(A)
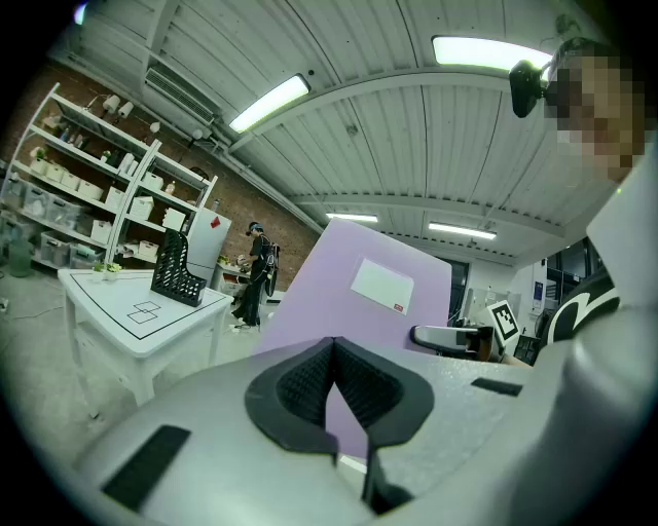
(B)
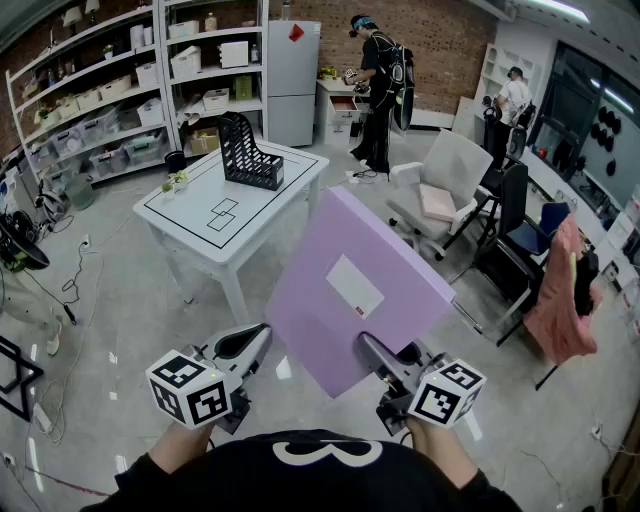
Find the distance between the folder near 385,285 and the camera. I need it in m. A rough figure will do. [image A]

0.2 m

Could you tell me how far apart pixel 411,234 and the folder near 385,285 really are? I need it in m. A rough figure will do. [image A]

4.6 m

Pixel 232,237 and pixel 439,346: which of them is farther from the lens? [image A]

pixel 232,237

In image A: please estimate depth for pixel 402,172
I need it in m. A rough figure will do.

2.1 m

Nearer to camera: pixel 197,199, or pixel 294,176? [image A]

pixel 197,199

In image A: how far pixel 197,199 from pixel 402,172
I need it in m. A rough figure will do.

3.6 m

